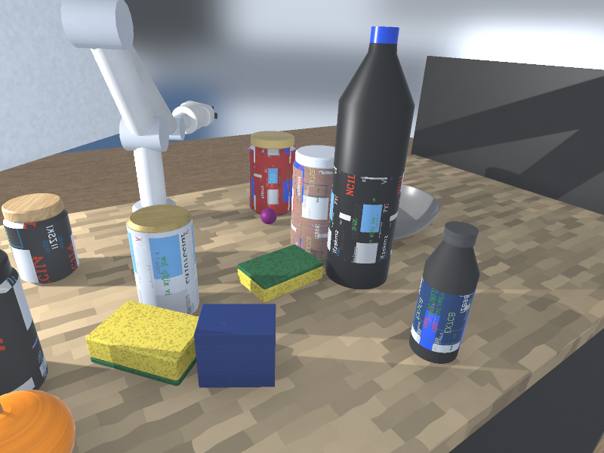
Say whether the box at (235, 346) sits closer to the lens than the bottle at (369, 165) does. Format: JSON -> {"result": true}
For this image, determine the depth of the sponge at (279, 272). Use metres. No need to be exact. Format: JSON -> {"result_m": 0.51}
Tell me how far into the scene the jar at (40, 238) sits, measured from the camera. Use metres. No need to be exact. Format: JSON -> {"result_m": 0.48}
Give me the depth of the surface at (118, 448). Use metres. No need to be exact. Format: JSON -> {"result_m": 0.31}
Which has more distance from the camera: the surface at (428, 374) or the surface at (124, 439)? Format: JSON -> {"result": "surface at (428, 374)"}
how far is it the box at (235, 346) to the sponge at (279, 272)
Use metres. No need to be exact. Format: JSON -> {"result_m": 0.17}
